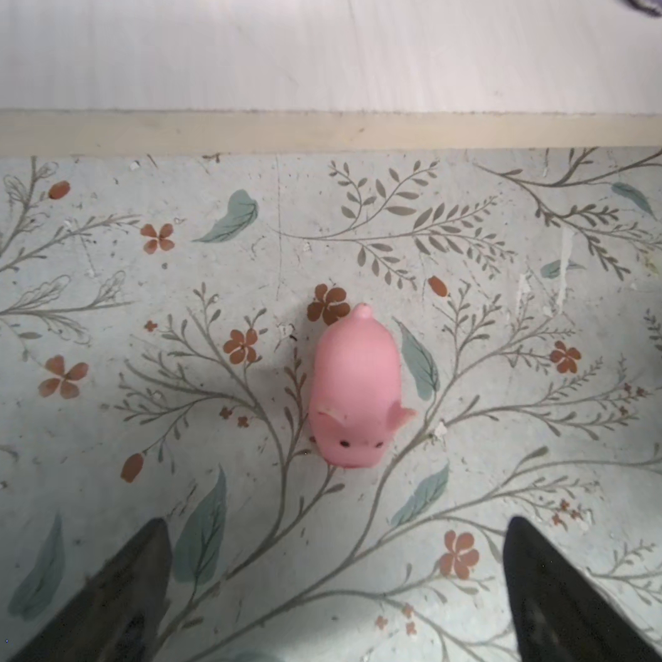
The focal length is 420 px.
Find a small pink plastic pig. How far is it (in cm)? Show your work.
Position in the image: (358, 415)
Edge pixels: (310, 401), (400, 375)
Span in pixels = sqrt((400 - 310)^2 + (401 - 375)^2) = 94 px
Actual span: about 3.0 cm
Depth = focal length * actual span / span in pixels = 420 * 3.0 / 94 = 13.4 cm
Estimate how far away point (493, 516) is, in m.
0.156
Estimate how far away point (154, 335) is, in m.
0.148
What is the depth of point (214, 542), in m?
0.135
